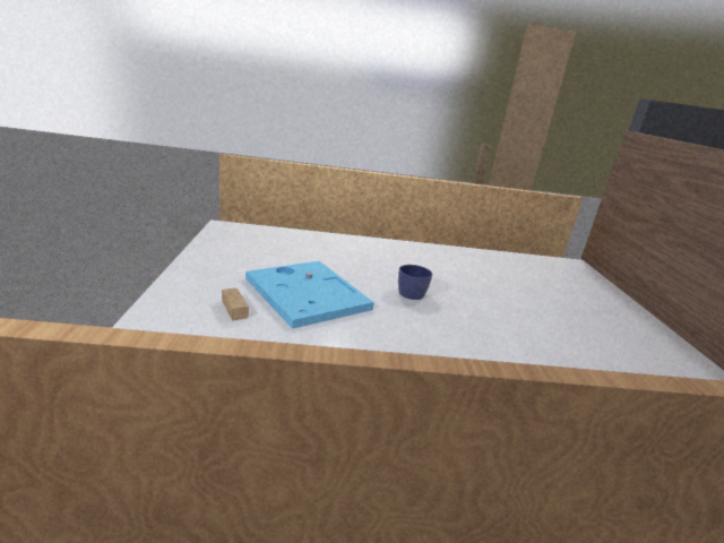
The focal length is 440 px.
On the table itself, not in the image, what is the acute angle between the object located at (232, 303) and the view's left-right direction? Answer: Roughly 61 degrees
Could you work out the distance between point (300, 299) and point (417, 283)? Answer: Roughly 23 cm
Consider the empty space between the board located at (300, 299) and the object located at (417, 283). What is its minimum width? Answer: Roughly 9 cm
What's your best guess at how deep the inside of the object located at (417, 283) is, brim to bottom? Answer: Roughly 5 cm
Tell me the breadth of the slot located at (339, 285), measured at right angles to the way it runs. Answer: Roughly 3 cm
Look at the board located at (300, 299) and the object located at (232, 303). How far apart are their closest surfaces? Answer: Roughly 5 cm
